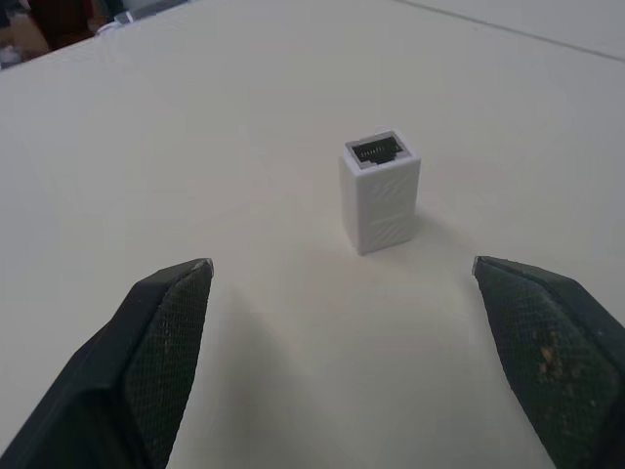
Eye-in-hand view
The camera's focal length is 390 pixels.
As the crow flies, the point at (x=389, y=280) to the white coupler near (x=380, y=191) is 3.0 cm.
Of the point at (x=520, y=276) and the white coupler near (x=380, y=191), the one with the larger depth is the white coupler near (x=380, y=191).
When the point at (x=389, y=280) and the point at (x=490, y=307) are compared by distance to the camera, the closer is the point at (x=490, y=307).
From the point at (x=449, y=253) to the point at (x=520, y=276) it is 5.2 cm.
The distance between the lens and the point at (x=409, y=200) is 12.1 cm.
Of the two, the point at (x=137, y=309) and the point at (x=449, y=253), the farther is the point at (x=449, y=253).
